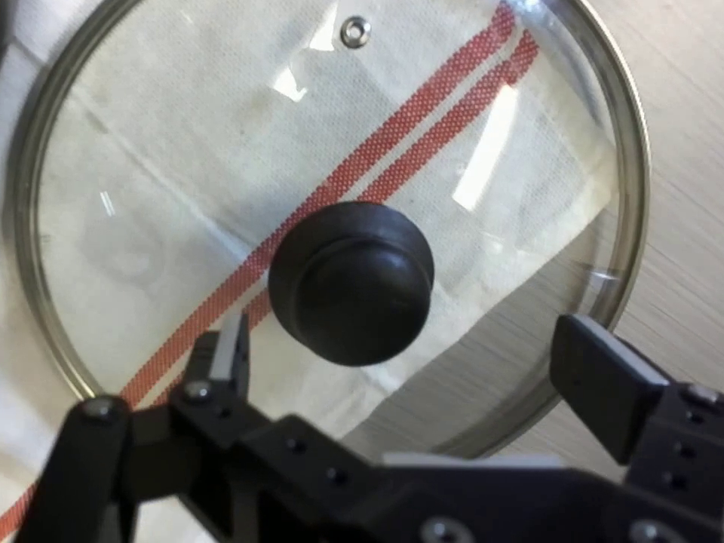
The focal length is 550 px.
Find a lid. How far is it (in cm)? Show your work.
Pixel: (228, 115)
Endpoints: (15, 228), (643, 228)
Apparent span = 643 - 15 = 628 px
Real span ≈ 25.8 cm
Distance = focal length * real span / apparent span = 550 * 25.8 / 628 = 22.6 cm
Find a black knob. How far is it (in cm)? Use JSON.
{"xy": [351, 266], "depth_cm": 16.7}
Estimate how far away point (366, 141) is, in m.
0.216
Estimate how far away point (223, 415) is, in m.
0.109
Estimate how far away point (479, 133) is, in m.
0.218
